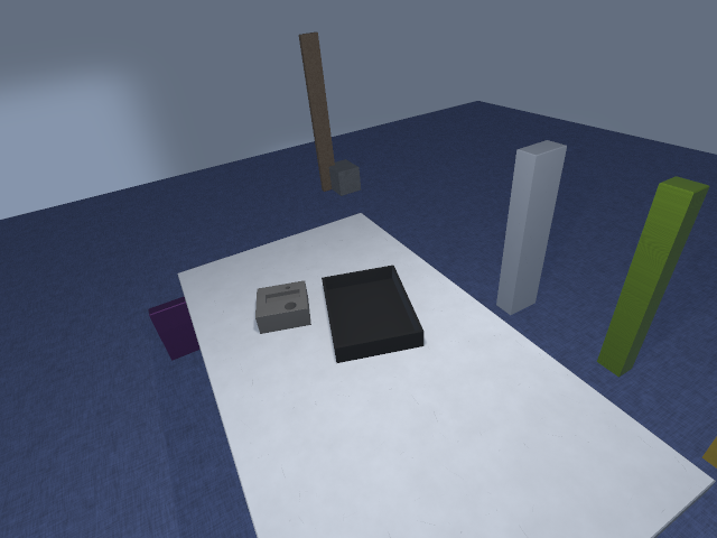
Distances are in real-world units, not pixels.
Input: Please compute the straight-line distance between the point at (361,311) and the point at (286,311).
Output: roughly 199 mm
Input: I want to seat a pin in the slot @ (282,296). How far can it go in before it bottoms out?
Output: roughly 13 mm
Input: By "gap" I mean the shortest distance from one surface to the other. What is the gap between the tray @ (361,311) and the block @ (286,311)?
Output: roughly 47 mm
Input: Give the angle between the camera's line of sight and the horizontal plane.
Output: roughly 35°
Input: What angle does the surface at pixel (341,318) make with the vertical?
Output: roughly 90°
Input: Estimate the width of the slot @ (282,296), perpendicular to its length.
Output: roughly 36 mm
